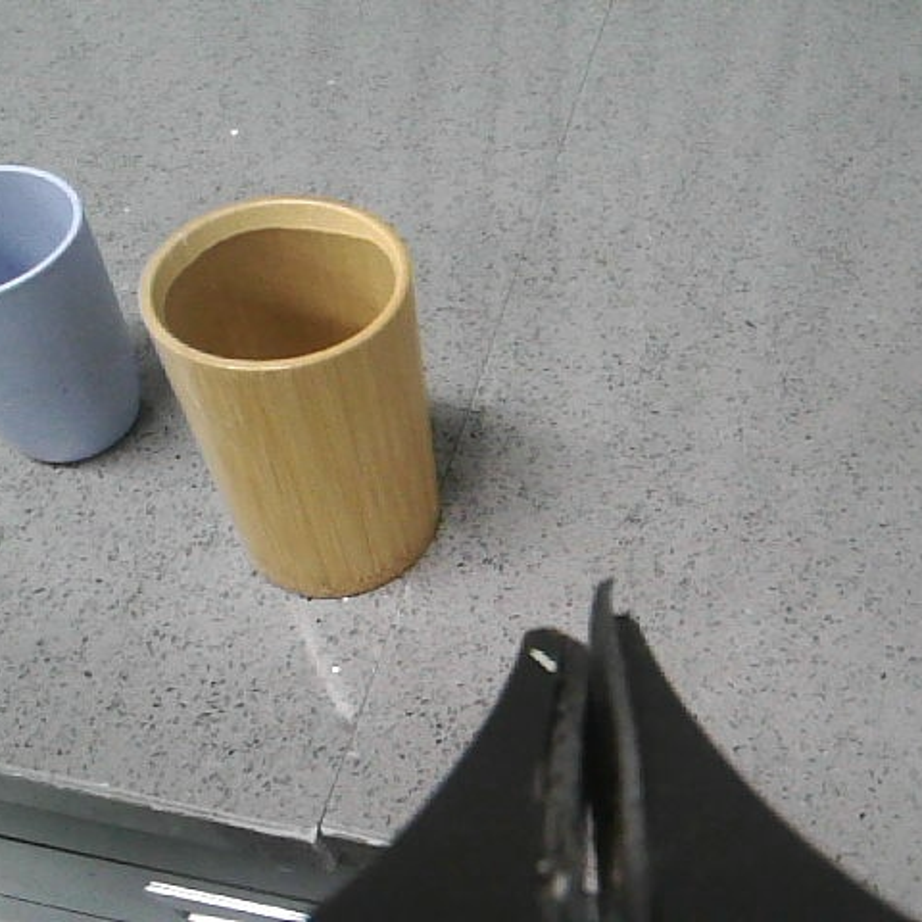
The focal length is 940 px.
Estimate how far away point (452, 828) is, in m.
0.072
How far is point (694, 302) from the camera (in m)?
0.483
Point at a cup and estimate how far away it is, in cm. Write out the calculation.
Position in the image: (45, 346)
Opposite edges: (48, 173), (48, 460)
Size in pixels = 460 - 173 = 287 px
Real size ≈ 11.7 cm
Distance = focal length · real size / size in pixels = 940 · 11.7 / 287 = 38.3 cm
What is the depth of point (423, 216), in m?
0.522
